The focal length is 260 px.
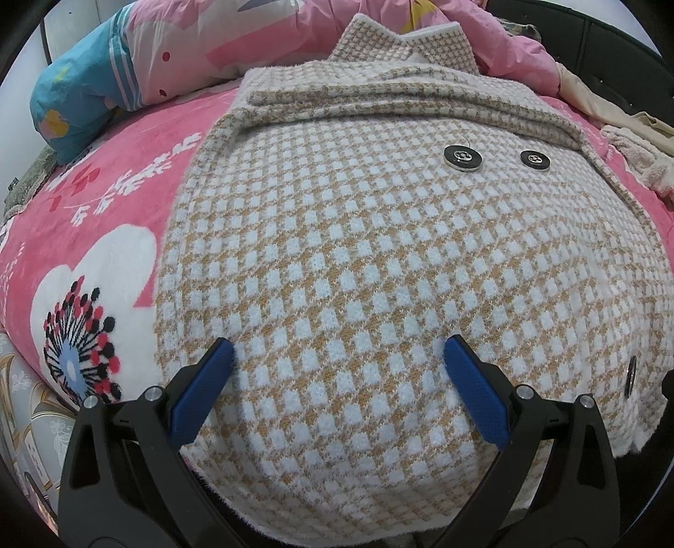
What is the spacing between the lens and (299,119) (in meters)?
0.192

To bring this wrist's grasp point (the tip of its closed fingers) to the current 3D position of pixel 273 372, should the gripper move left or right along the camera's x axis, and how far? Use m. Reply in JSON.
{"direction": "left", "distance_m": 0.025}

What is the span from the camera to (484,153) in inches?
6.04

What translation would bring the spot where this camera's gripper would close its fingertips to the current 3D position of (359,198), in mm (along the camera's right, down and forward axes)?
(11, -73, 3)

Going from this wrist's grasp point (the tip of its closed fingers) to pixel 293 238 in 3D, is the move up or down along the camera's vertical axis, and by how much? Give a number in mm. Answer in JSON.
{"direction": "up", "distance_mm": 50}

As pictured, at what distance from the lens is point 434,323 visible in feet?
0.324

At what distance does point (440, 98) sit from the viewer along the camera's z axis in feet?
0.584

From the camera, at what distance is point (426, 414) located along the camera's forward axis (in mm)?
83

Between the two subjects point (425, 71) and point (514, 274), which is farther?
point (425, 71)

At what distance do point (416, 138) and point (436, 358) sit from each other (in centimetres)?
15.0

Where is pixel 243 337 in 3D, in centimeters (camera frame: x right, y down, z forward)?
(-4.0, 2.8, 10.2)

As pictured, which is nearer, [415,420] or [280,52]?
[415,420]

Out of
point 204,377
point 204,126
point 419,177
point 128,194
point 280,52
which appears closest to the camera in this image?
point 204,377

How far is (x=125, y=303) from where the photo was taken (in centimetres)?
11.9

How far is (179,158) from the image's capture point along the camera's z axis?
0.661 feet

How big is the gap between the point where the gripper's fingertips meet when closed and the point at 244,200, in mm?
94

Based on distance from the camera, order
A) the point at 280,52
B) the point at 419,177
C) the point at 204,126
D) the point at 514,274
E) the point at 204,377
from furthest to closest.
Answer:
1. the point at 280,52
2. the point at 204,126
3. the point at 419,177
4. the point at 514,274
5. the point at 204,377

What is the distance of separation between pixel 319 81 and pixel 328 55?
0.929 feet

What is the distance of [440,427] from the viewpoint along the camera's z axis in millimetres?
80

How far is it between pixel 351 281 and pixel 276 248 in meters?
0.040

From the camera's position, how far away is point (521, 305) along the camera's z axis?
92mm

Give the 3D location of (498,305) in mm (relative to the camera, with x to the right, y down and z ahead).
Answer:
(68, 15, 95)

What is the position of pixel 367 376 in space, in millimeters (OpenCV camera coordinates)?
(11, 39, 90)

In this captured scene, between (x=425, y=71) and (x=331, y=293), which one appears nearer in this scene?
(x=331, y=293)

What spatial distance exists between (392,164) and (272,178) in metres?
0.075

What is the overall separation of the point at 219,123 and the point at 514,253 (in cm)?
22.1

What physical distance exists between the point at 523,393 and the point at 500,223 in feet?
0.282
